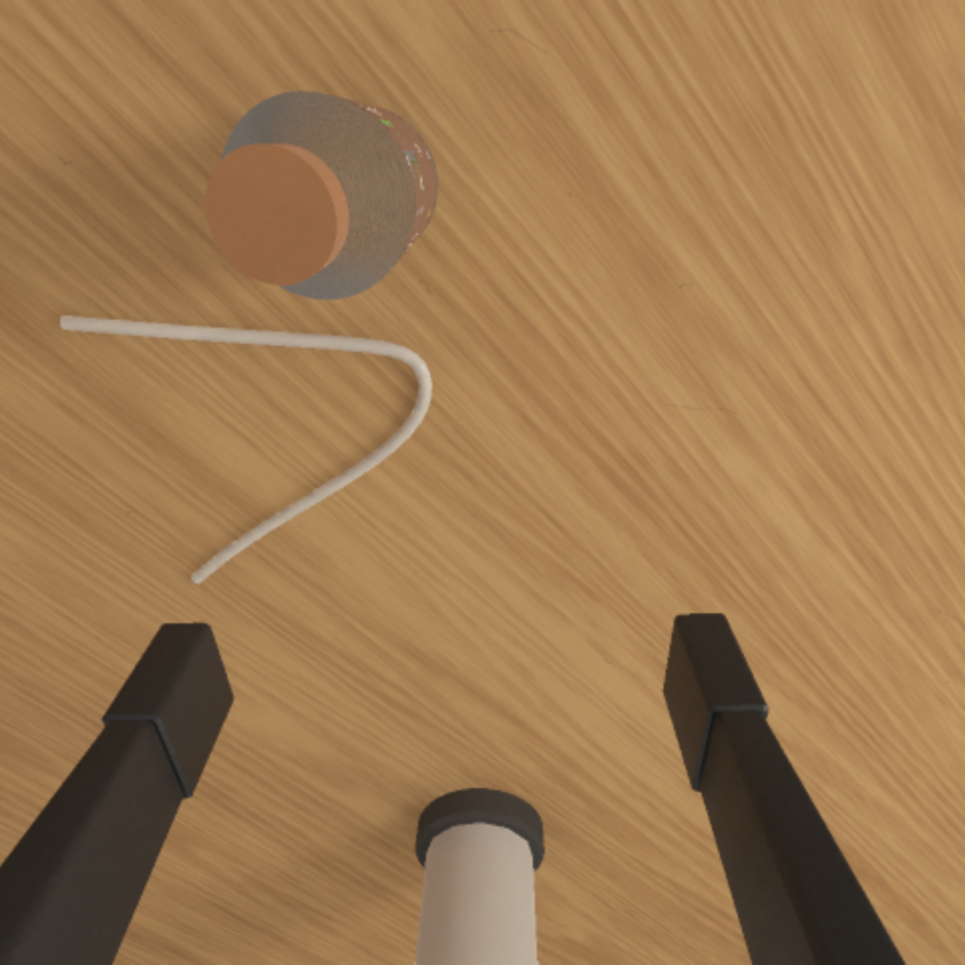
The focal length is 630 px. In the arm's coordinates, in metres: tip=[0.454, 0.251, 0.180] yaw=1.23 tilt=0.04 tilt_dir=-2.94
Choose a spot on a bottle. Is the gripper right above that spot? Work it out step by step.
Bottle: at (314, 208)
Spot straight below the gripper: (480, 340)
Gap right in the image ≈ -0.031 m
Gap up in the image ≈ 0.067 m
Image right, in the arm's axes = (cos(yaw), sin(yaw)) = (cos(1.23), sin(1.23)) = (0.334, 0.942)
Image up, in the arm's axes = (-sin(yaw), cos(yaw)) = (-0.942, 0.334)
Move = gap right × image right + gap up × image up = -0.031 × (0.334, 0.942) + 0.067 × (-0.942, 0.334) = (-0.073, -0.007) m
Target = tip + move = (0.454, 0.251) + (-0.073, -0.007) = (0.381, 0.244) m
Distance to move = √((-0.073)² + (-0.007)²) = 0.073 m
Lined up (within 0.02 m)? 0.073 ≥ 0.02, so no
